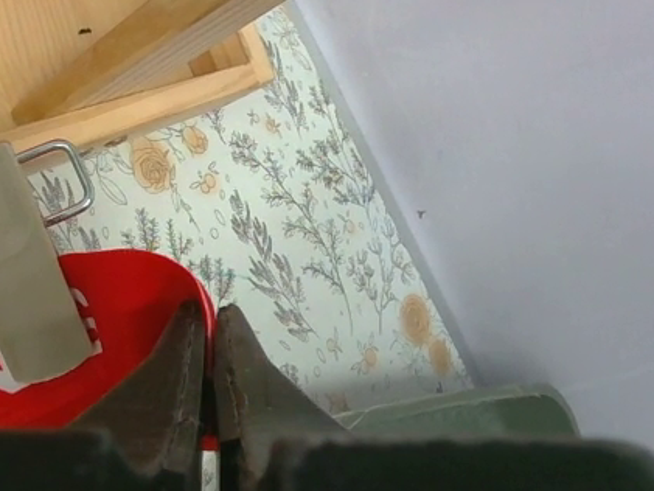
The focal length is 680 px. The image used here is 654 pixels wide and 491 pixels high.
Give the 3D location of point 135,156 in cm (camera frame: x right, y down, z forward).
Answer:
(-10.7, -5.0, 36.5)

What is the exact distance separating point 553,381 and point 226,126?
0.36m

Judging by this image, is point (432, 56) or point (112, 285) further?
point (432, 56)

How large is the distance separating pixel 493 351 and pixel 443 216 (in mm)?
133

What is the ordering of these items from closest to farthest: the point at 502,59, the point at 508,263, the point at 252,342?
the point at 252,342, the point at 502,59, the point at 508,263

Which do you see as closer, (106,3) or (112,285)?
(112,285)

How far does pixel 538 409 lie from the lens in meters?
0.56

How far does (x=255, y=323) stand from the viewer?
41.3 centimetres

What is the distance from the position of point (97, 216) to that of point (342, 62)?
0.27m

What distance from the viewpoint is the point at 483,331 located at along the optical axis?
1.993ft

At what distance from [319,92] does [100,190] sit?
210 mm

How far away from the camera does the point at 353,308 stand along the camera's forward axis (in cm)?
48.7

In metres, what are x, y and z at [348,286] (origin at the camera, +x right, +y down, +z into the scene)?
(0.013, 0.029, 0.488)

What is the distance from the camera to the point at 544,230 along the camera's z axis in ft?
1.74

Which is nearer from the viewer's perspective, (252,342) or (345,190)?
(252,342)

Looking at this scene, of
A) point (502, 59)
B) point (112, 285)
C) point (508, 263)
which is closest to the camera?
point (112, 285)

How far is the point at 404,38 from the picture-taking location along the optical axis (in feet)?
1.64

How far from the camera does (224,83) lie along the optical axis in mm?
354

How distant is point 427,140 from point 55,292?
422mm

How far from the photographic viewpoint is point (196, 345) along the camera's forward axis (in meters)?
0.11

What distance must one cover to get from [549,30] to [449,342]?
9.84 inches

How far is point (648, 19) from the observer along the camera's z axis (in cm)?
42.6

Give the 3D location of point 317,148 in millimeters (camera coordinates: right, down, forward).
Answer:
(-9, -70, 489)
